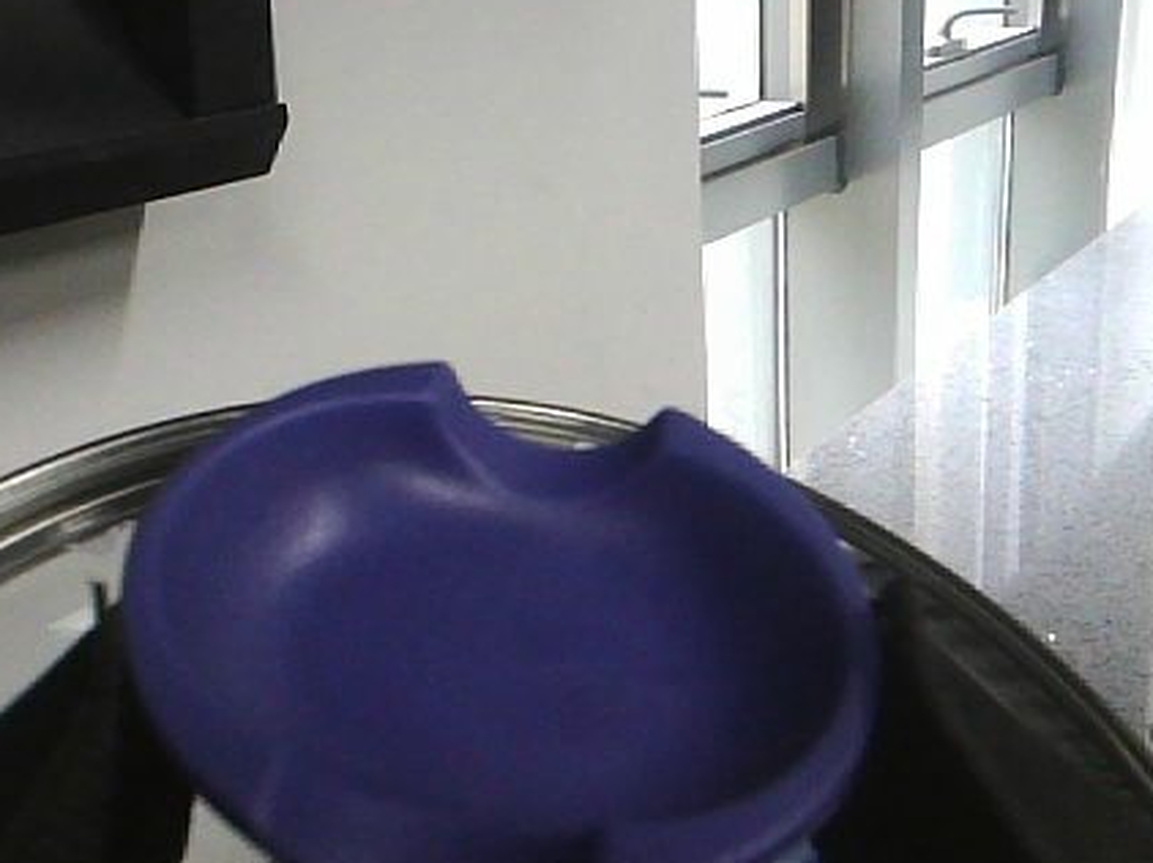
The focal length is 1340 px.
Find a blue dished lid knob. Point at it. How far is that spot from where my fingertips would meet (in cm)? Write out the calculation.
Where the fingertips would meet: at (513, 686), depth ≈ 11.6 cm
Blue dished lid knob: at (501, 684), depth ≈ 10.9 cm
Ahead = object depth − fingertip depth = 10.9 − 11.6 = -0.7 cm
Right of the fingertips ≈ -0.1 cm
Down from the fingertips ≈ -0.2 cm
Distance = √(ahead² + right² + down²) = √((-0.7)² + (-0.1)² + (-0.2)²) = 0.7 cm
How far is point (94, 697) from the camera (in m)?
0.091
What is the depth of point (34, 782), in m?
0.081
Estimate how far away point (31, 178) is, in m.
0.362
